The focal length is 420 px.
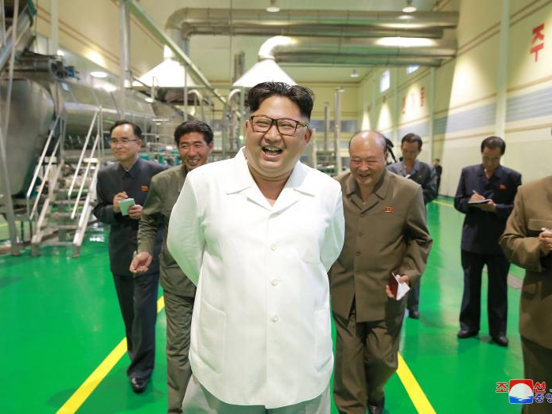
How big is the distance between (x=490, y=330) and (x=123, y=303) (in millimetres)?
3583

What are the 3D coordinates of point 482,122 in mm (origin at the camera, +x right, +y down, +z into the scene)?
(7601, -3090, 15390)

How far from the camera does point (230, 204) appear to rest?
1.53 meters

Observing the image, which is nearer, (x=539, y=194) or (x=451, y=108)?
(x=539, y=194)

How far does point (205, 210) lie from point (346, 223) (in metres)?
1.50

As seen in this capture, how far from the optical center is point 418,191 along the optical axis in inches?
111

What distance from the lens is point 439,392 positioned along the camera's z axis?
3.36m

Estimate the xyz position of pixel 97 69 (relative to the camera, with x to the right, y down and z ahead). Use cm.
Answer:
(-565, -433, 1322)

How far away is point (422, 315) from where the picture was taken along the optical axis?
5058mm

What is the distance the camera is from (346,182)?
298 cm

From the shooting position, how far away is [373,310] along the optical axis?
275 centimetres

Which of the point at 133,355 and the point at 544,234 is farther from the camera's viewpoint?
the point at 133,355

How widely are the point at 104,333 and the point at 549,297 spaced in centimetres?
404

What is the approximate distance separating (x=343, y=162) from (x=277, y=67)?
22126 millimetres

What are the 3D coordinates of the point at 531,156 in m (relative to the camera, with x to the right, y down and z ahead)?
(7.46, -1.49, 12.22)

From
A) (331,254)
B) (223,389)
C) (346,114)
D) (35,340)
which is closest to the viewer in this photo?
(223,389)

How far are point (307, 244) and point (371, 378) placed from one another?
5.84ft

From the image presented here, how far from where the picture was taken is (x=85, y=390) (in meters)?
3.32

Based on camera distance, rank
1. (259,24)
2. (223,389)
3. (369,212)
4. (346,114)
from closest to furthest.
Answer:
(223,389), (369,212), (259,24), (346,114)

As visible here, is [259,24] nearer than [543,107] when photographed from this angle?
No

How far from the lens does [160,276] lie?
9.71 ft

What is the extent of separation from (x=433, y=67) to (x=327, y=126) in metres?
8.81

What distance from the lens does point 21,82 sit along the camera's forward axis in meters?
8.36
